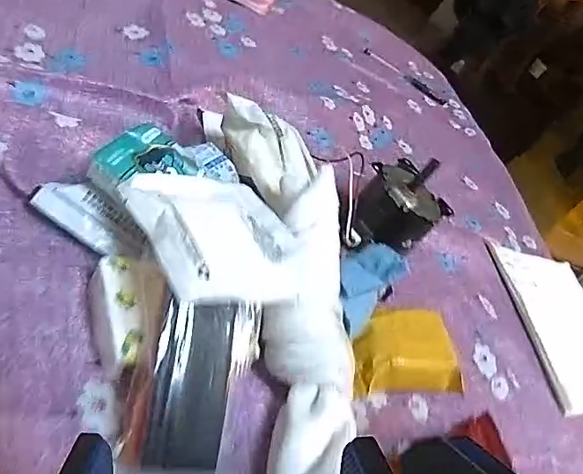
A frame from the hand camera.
Pixel [527, 98] sits 294.0 cm from the camera.
Pixel [506, 31] sits 289.7 cm from the camera.
Pixel [252, 252] sits 23.6 cm from the camera.
Pixel [28, 86] sits 30.7 cm from the camera.
